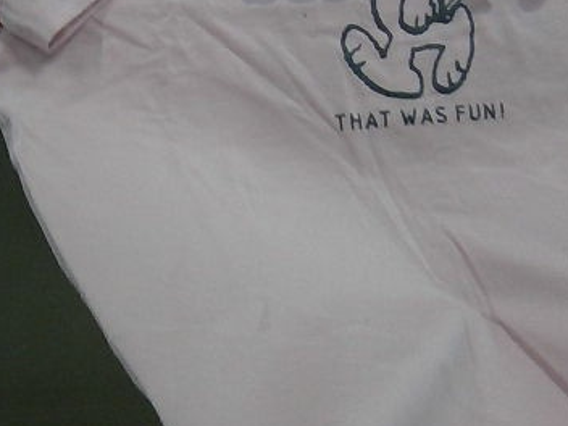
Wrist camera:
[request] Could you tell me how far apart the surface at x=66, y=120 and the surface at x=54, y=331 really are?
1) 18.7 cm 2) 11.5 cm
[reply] 2)
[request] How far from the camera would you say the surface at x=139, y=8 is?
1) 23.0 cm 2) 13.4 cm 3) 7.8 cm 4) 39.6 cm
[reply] 4)
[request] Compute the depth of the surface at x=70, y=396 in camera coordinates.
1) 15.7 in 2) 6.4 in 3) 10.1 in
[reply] 1)
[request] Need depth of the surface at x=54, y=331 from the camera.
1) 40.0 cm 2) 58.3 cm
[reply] 1)
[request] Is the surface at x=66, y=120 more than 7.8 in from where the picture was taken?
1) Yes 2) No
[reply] 1)
